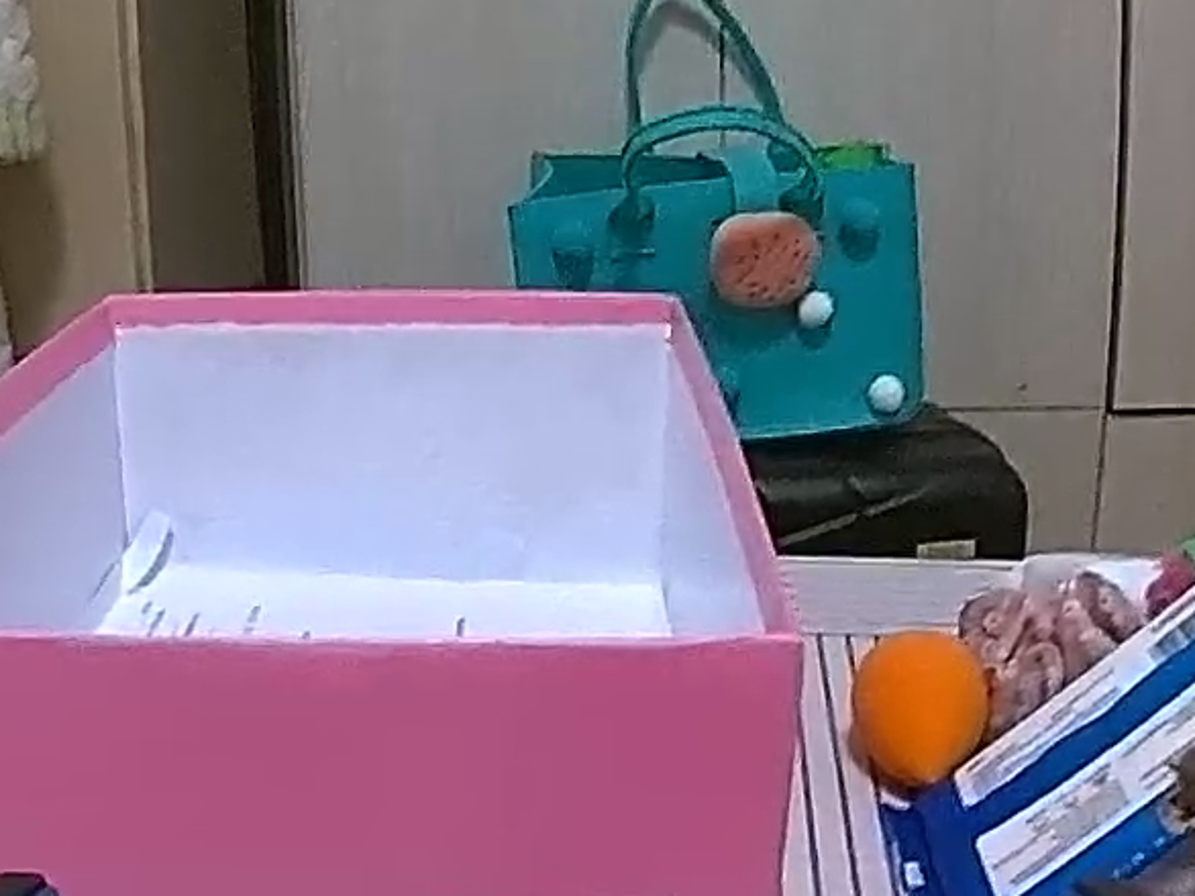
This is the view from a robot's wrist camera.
Which of the blue packet at x=1051, y=807 or the pink shoebox would a wiper moving downward from the image's top border reach sooner?
The pink shoebox
Sorting detections by x ascending, would the orange ball come before or after an object sitting exactly at the image centre?
After
If a reach ended at the orange ball instead of the pink shoebox, which way must the arm go to fix it, left or right?
Left
A robot ignoring depth compares the image sizes of the orange ball and the pink shoebox. Would it overestimate or underestimate the true size of the pink shoebox relative to the orange ball?
Overestimate
To reach the pink shoebox from the image centre, should the gripper move away from or towards the image's right edge?
Away from
Would it be correct to say the orange ball sits farther from the lens than the pink shoebox?
Yes
